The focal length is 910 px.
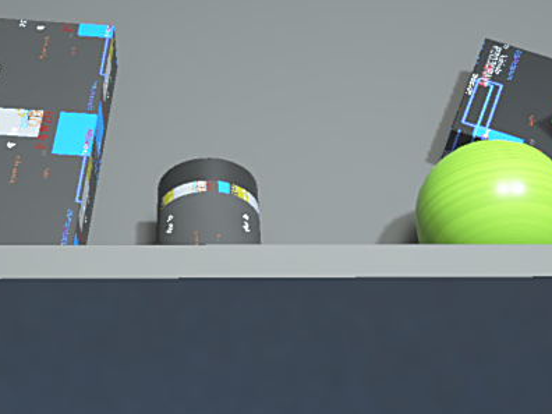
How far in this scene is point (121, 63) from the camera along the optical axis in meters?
0.572

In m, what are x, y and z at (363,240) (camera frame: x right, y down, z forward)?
(0.048, 0.018, 0.502)

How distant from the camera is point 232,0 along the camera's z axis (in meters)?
0.617

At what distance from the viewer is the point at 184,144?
53.5 centimetres

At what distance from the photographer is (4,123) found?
0.488m

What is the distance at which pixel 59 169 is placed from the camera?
0.472m

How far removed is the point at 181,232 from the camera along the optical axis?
43.5cm

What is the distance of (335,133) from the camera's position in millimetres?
550

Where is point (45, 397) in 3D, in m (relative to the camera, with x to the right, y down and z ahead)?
(-0.068, 0.056, 0.265)

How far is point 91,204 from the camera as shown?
49.3cm

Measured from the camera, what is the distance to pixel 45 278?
0.709 feet
